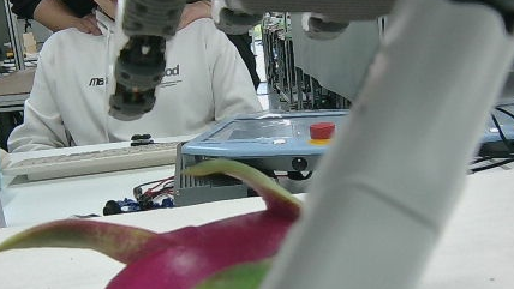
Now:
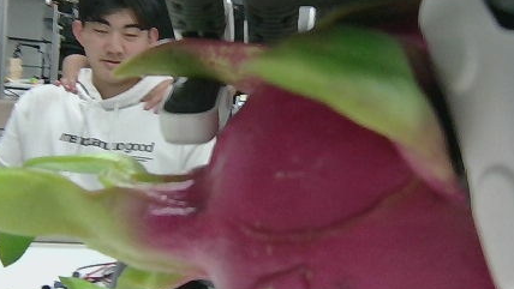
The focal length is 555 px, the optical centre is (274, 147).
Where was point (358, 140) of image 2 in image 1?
out of view
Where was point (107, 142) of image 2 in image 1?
hidden
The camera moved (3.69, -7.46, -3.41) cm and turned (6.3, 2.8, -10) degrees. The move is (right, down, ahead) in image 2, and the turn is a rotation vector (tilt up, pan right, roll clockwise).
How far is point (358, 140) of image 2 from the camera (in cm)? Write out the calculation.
Match in image 1: out of view, so can't triangulate
Estimated depth: about 9.6 cm
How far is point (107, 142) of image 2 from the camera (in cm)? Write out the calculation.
Match in image 1: hidden, so can't triangulate
Estimated depth: about 128.6 cm
